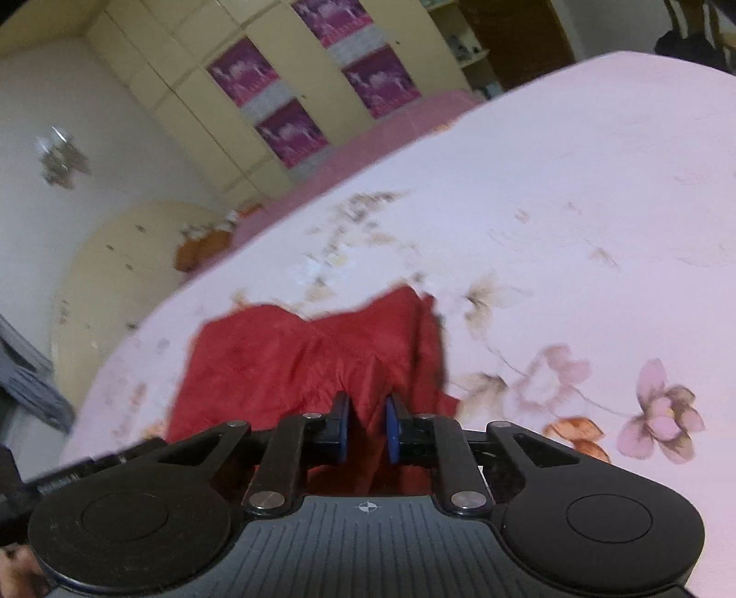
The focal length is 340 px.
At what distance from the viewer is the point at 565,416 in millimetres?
167

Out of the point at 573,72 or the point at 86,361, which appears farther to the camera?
the point at 86,361

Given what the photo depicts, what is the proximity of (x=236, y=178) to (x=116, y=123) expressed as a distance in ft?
3.673

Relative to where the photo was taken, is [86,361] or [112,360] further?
[86,361]

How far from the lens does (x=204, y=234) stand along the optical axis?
195.2 centimetres

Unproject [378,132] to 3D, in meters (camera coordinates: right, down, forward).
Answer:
(0.066, -1.005, 1.715)

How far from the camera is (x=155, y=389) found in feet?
1.704

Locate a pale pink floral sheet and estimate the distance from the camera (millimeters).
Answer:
[598, 230], 240 millimeters

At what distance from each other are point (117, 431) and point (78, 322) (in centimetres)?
102.3

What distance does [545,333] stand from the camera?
0.695ft

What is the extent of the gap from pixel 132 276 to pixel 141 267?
97 mm

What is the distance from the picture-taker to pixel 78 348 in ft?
3.521

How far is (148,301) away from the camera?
154.2 centimetres

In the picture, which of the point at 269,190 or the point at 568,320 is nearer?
the point at 568,320

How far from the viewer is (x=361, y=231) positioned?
0.467 meters

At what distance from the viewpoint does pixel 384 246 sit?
40.7 centimetres

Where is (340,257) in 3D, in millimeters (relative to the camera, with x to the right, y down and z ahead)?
(-35, -73, 451)

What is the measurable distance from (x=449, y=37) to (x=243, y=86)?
1.626 metres
